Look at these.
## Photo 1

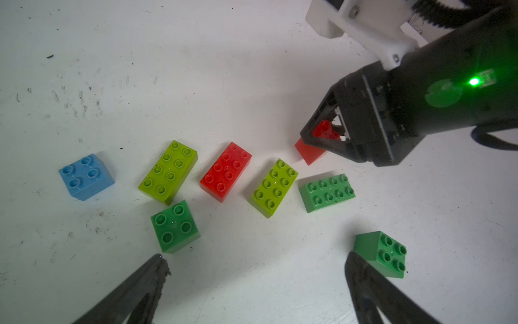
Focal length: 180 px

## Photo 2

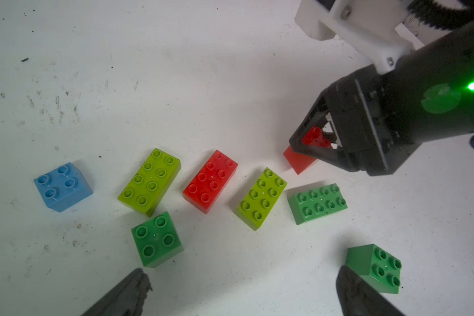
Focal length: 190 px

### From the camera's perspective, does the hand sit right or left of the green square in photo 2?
Right.

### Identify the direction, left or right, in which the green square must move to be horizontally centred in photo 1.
Right.

